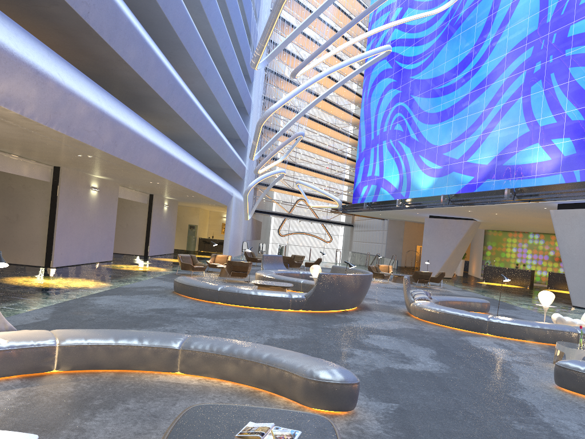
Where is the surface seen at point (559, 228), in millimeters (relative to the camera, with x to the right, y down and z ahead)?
(11167, -353, 21171)

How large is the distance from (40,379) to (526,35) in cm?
2571

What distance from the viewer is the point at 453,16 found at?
99.2ft

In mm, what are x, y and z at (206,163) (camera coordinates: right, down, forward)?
(-6511, -5528, 38341)

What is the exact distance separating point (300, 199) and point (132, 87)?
4190 centimetres

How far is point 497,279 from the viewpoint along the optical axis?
33.3 m

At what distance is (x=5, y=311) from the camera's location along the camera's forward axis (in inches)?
355

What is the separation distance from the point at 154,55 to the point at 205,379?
37.9ft

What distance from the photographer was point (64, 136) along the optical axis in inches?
424

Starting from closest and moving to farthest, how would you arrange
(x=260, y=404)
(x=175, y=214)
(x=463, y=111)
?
(x=260, y=404) → (x=463, y=111) → (x=175, y=214)

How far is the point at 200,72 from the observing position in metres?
22.1

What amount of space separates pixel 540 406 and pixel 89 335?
5459mm

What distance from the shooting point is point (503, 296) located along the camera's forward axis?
2283 centimetres

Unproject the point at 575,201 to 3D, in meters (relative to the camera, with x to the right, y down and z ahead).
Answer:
(11.35, -1.41, 20.30)

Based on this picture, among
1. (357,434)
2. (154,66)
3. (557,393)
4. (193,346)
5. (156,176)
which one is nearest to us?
(357,434)

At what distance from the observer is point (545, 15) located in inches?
905

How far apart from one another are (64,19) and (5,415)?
1146cm

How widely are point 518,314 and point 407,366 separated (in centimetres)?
1010

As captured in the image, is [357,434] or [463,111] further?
[463,111]

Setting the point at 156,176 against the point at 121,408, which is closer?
the point at 121,408

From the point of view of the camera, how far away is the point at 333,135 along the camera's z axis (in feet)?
194

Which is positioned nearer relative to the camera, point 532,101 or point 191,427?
point 191,427

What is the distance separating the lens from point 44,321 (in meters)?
8.40
